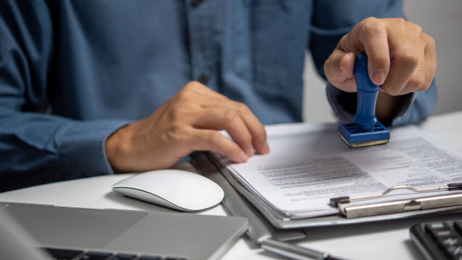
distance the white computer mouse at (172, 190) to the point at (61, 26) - 38 centimeters
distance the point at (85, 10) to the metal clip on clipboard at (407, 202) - 51 centimeters
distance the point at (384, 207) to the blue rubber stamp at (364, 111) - 11 centimeters
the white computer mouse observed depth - 48 centimeters
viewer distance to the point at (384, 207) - 43 centimeters
